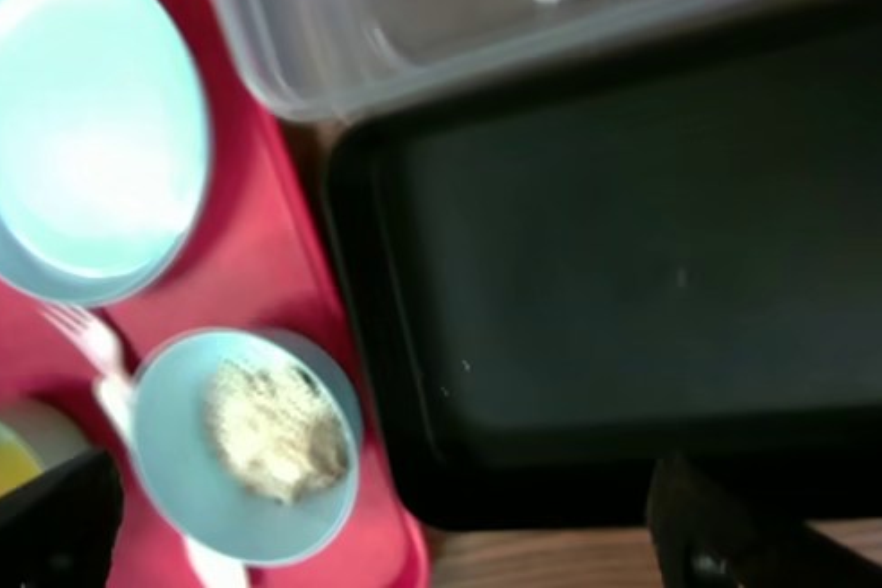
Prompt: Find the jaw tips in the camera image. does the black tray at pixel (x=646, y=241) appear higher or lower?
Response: Higher.

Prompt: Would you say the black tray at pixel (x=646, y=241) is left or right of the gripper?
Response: Right.

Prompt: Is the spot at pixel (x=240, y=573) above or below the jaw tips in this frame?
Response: Below.

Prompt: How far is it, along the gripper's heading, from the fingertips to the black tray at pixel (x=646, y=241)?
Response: 158mm.

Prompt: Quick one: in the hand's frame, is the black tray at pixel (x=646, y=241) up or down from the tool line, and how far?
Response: Down by 23mm.

